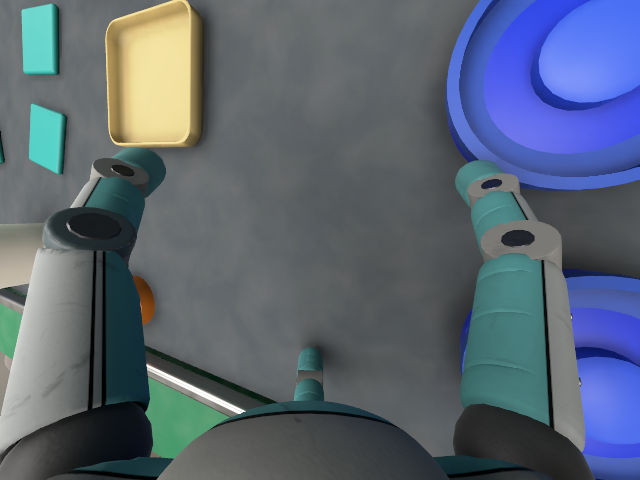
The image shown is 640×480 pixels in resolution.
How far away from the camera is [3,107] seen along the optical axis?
40.7cm

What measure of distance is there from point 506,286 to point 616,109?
129 millimetres

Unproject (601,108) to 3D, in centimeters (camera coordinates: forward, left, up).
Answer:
(12.1, -14.0, 6.5)

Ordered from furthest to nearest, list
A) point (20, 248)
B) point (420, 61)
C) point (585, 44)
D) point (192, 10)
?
point (20, 248)
point (192, 10)
point (420, 61)
point (585, 44)

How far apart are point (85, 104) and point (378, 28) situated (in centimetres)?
38.2

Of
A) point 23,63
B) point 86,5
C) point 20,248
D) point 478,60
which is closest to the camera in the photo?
point 478,60

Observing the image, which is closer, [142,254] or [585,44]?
[585,44]

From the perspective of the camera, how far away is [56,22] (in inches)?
12.71

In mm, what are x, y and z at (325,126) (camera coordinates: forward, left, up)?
(204, -5, 95)

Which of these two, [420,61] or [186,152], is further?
[186,152]

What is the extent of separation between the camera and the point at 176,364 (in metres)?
0.30

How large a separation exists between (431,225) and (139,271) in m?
0.35

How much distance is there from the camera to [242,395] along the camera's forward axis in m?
0.26

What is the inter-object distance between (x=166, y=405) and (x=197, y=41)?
1.435 feet

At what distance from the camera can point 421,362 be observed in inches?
7.61

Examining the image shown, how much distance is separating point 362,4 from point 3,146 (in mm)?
625

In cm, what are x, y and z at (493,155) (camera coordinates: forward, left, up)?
(13.5, -9.6, 4.7)

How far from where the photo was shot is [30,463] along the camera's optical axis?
4.1cm

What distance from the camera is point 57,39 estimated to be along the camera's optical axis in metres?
0.33

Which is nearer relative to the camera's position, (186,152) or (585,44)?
(585,44)

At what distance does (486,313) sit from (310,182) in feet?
0.56

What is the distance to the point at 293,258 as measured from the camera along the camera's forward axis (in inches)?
8.96

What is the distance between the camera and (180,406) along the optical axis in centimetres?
32.3
